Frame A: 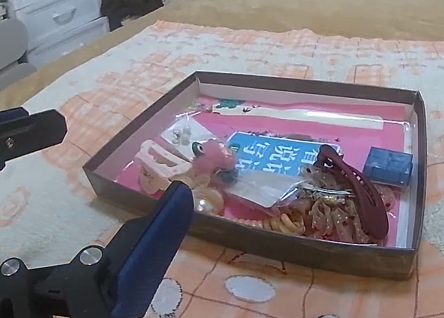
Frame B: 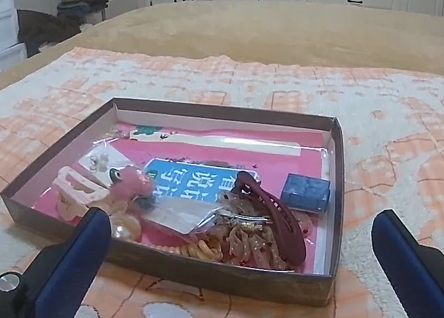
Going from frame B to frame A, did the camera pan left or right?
left
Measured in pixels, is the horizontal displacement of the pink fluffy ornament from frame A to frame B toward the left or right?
left
